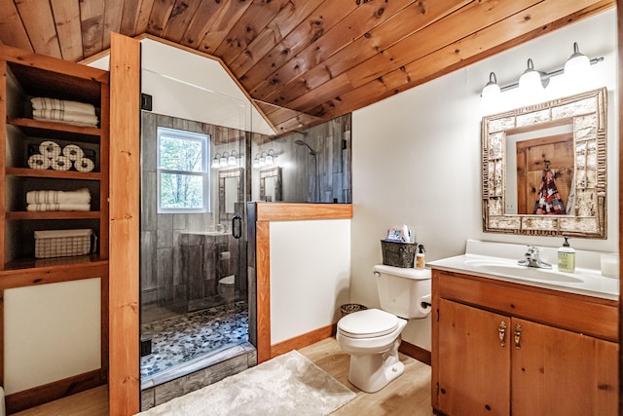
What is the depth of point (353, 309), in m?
2.549
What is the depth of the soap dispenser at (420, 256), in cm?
209.4
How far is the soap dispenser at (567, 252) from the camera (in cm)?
143.3
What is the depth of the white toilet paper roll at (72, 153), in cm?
201.4
